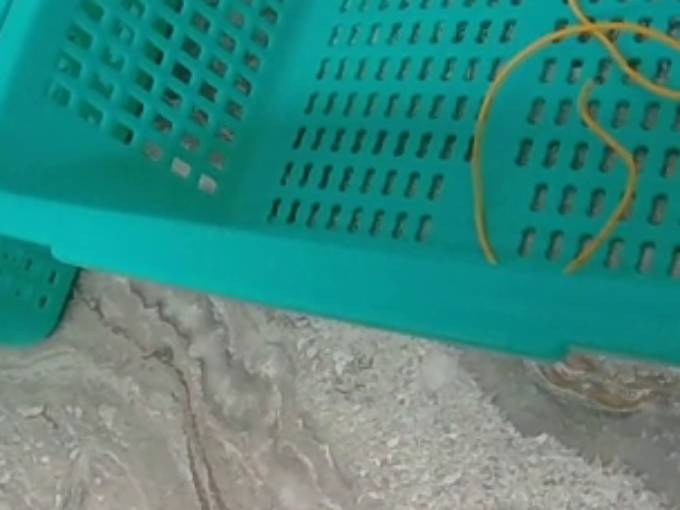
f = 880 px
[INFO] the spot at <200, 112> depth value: 329 mm
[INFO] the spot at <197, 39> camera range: 325 mm
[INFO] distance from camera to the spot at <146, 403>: 330 mm
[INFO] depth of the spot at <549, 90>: 297 mm
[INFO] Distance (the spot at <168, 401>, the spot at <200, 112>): 110 mm
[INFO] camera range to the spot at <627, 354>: 154 mm
